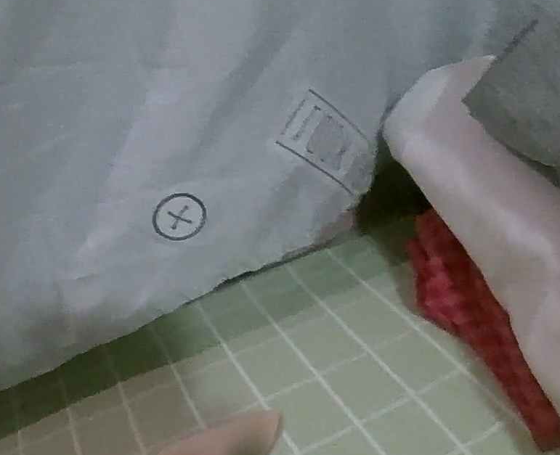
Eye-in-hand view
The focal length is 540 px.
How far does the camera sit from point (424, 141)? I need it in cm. ~33.9 centimeters.
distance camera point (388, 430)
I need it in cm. ~26.9 centimeters.
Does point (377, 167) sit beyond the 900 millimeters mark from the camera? No.
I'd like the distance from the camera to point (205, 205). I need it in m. ~0.297 meters.
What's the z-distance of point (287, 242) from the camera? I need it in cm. ~34.1 centimeters.
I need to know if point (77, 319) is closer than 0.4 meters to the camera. Yes.
